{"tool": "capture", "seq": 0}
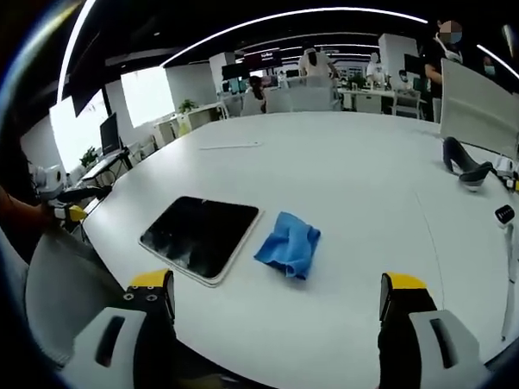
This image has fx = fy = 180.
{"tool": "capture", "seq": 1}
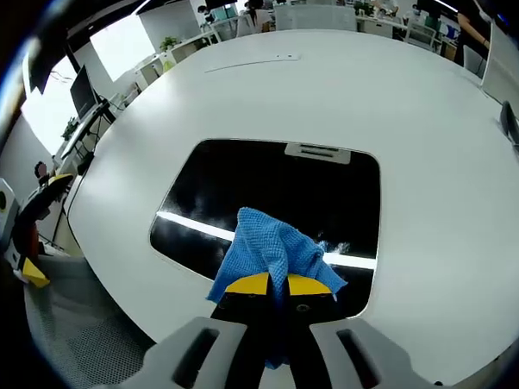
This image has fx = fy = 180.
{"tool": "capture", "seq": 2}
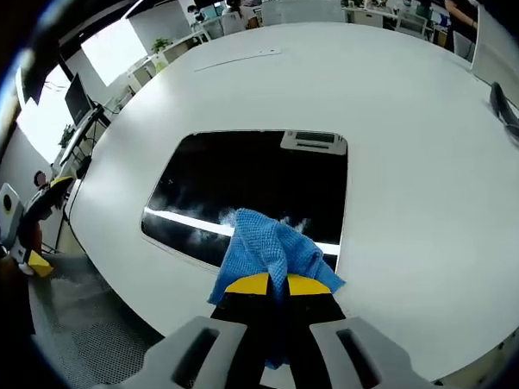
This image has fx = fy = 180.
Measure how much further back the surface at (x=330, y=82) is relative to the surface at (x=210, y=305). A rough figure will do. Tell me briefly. Around 0.1 m deeper.
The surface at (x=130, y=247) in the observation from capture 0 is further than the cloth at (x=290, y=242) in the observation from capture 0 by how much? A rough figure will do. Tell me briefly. Approximately 0.1 m.
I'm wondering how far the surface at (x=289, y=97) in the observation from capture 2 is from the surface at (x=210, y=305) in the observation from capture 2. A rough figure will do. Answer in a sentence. The distance is about 0.3 m.
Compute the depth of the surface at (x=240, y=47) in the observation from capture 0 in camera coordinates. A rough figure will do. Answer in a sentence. I'd say 4.4 m.
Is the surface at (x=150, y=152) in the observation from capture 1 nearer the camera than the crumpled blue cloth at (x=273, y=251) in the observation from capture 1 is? No.
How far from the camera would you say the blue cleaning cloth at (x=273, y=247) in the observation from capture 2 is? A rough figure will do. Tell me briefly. Depth: 0.1 m.
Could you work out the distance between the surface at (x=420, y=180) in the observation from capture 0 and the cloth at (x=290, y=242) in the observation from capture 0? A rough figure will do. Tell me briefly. roughly 0.4 m
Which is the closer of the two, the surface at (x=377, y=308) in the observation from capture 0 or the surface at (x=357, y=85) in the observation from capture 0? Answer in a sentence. The closer one is the surface at (x=377, y=308) in the observation from capture 0.
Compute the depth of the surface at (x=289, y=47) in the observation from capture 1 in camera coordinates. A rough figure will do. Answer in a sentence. It's 0.4 m away.
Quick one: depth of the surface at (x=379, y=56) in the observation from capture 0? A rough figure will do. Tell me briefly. 2.4 m or so.
